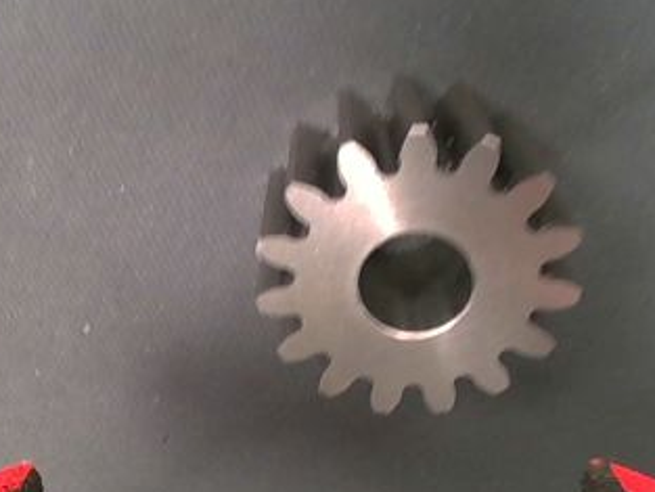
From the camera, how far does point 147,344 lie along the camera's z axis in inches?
5.47

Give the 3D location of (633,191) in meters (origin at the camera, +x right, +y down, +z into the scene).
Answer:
(0.046, -0.008, 0.127)

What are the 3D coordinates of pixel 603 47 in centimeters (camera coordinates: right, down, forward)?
(3.8, -2.7, 11.8)

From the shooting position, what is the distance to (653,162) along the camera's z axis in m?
0.125

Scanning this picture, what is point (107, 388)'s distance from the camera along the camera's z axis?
5.64 inches

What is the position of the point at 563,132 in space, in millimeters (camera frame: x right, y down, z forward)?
(34, -16, 123)

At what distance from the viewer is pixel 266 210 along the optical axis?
0.115m

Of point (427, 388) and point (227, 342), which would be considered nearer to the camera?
point (427, 388)

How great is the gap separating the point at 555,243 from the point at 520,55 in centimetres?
3.0

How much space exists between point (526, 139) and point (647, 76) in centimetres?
1.8

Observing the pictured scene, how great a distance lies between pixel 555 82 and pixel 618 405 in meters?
0.059

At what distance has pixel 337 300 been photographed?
0.107 meters

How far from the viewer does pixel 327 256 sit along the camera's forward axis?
105 millimetres

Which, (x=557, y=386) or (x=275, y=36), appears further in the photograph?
(x=557, y=386)

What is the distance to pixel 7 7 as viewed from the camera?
114 millimetres

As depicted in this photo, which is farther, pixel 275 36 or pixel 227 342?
pixel 227 342

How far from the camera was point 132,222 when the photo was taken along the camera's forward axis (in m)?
0.129

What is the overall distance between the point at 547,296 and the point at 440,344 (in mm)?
15

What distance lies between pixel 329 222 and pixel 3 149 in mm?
56

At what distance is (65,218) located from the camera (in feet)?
0.421

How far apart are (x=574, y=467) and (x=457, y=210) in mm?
72
